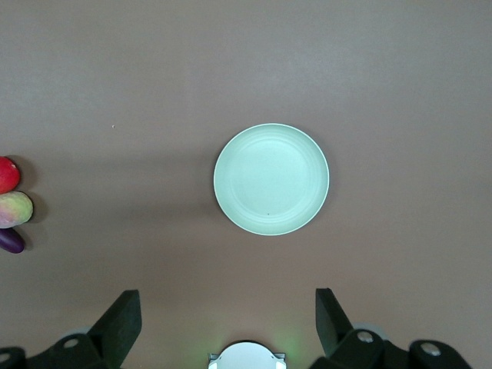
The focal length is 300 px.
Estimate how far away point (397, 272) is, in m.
0.652
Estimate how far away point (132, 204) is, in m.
0.624
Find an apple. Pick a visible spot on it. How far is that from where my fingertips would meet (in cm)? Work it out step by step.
Where the fingertips would meet: at (228, 294), depth ≈ 16.4 cm
Apple: at (7, 174), depth ≈ 56.6 cm
Ahead = object depth - fingertip depth = 56.6 - 16.4 = 40.2 cm
Right of the fingertips ≈ -45.1 cm
Down from the fingertips ≈ -8.2 cm
Distance = √(ahead² + right² + down²) = √(40.2² + (-45.1)² + (-8.2)²) = 61.0 cm
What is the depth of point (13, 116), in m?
0.582
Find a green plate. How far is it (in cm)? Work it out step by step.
Location: (271, 178)
Edge pixels: (213, 179), (329, 179)
Size in pixels = 329 - 213 = 116 px
Real size ≈ 22.7 cm
Distance from the camera = focal length · real size / size in pixels = 300 · 22.7 / 116 = 58.7 cm
